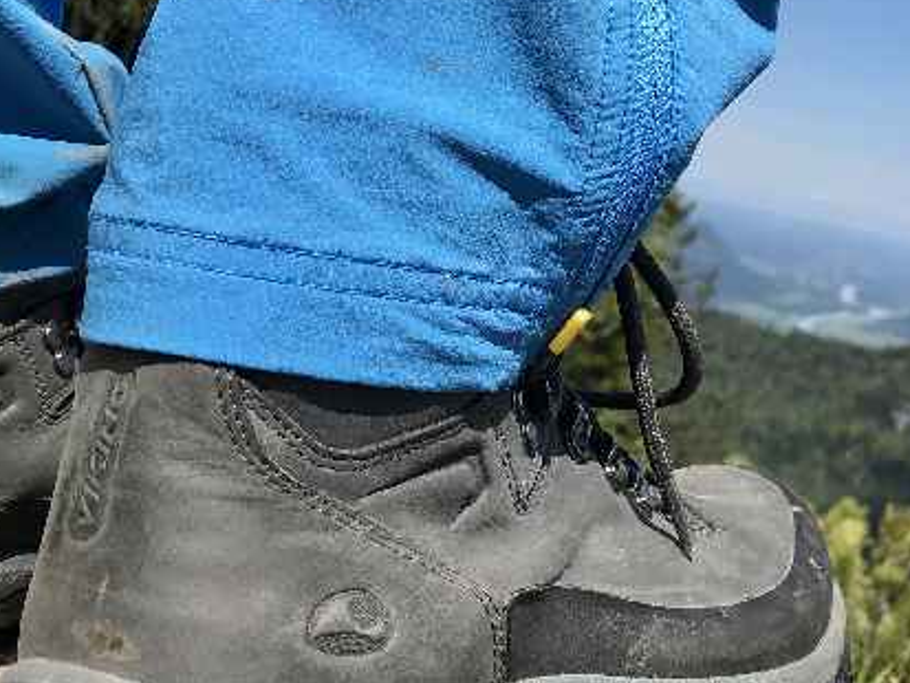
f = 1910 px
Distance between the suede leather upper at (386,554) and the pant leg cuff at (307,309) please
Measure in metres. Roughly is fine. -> 0.08 m
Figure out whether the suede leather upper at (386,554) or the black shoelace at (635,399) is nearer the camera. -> the suede leather upper
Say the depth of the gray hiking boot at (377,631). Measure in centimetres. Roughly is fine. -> 59 cm
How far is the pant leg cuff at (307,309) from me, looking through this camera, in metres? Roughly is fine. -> 0.56 m
